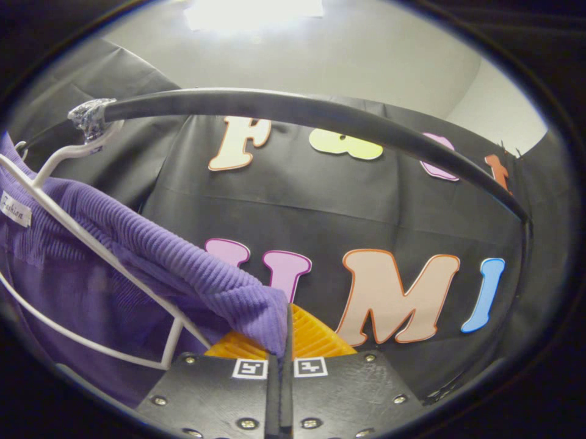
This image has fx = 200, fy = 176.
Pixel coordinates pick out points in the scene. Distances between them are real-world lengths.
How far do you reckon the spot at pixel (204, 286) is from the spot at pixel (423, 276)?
51.2 cm
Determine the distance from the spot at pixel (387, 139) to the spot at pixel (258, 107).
6.6 cm
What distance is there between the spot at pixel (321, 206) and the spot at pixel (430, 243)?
32.9 cm
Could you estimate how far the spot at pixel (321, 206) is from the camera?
50.3 cm
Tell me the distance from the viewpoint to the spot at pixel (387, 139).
8.4 cm
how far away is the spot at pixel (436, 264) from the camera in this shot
40.2 cm
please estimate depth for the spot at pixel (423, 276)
40.2 cm
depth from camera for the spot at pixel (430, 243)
43.1 cm
